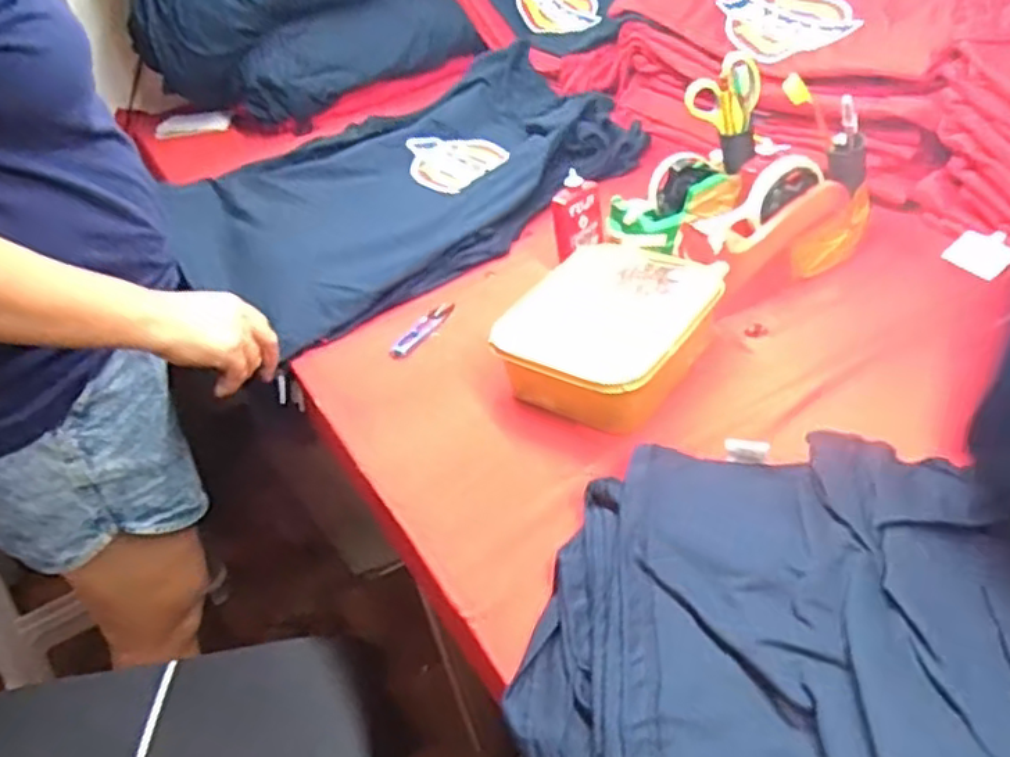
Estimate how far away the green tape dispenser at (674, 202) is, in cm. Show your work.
Edge pixels: (696, 153), (629, 243)
Real span ≈ 13.0 cm
Apparent span = √((696 − 629)² + (243 − 153)²) = 112 px
Focal length ≈ 830 px
Distance = focal length × real span / apparent span = 830 × 13.0 / 112 = 96.3 cm
